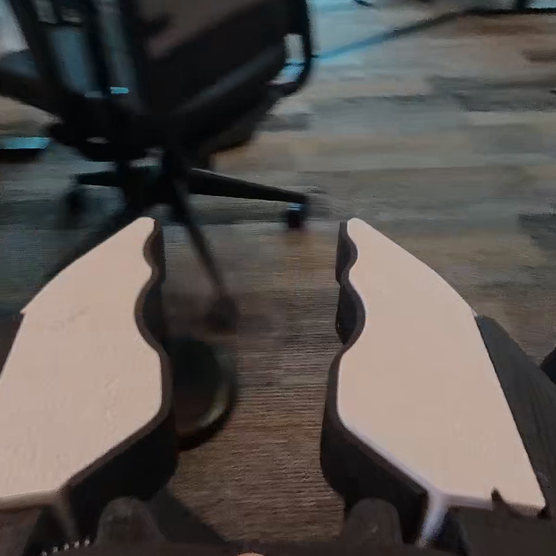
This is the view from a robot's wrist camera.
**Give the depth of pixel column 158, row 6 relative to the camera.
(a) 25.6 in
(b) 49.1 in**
(a) 25.6 in

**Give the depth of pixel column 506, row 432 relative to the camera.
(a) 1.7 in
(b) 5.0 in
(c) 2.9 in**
(c) 2.9 in

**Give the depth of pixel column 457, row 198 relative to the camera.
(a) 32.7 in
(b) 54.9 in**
(b) 54.9 in

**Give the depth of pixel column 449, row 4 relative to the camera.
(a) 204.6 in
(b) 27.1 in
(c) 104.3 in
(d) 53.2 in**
(c) 104.3 in

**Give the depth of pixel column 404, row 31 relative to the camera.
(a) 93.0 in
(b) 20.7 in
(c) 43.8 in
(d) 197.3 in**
(a) 93.0 in

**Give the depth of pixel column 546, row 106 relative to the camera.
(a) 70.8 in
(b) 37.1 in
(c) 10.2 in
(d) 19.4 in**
(a) 70.8 in

